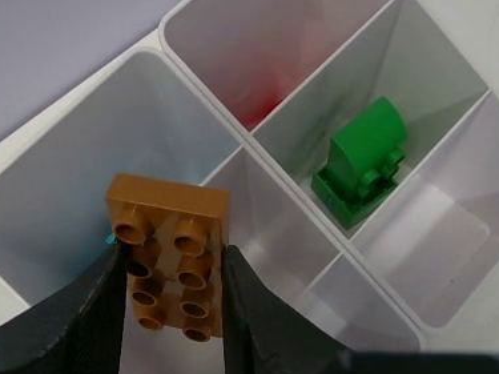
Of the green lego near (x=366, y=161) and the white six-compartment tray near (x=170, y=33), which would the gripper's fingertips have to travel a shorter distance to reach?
the white six-compartment tray
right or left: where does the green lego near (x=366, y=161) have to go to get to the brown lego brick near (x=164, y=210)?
left
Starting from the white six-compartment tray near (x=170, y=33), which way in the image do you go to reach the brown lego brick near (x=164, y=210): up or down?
down
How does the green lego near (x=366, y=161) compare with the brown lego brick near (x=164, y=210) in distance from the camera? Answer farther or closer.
farther
